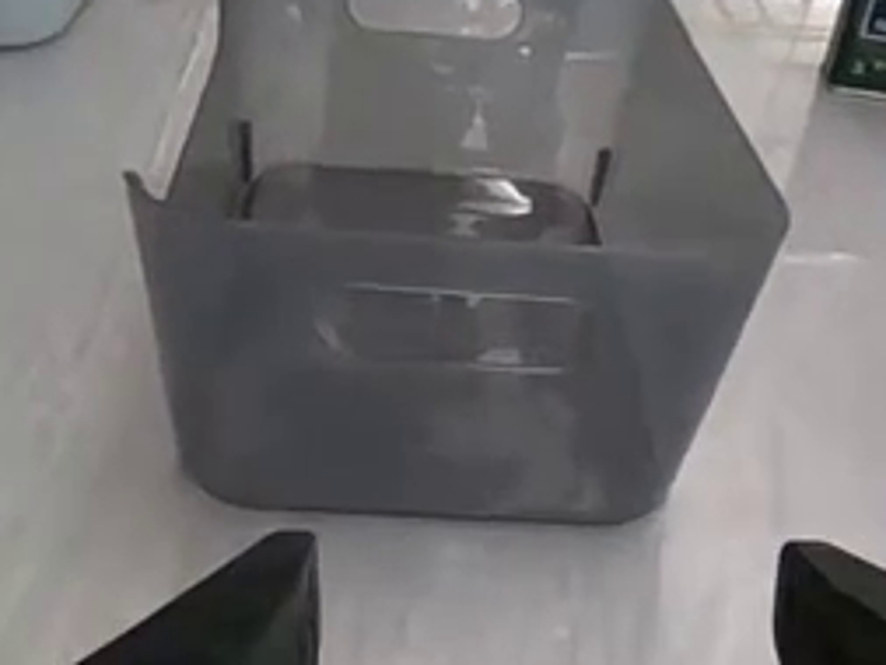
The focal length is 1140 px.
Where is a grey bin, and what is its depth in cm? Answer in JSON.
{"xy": [414, 313], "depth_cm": 23.9}
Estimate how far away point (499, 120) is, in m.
0.408
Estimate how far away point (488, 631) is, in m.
0.261
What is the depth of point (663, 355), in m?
0.250
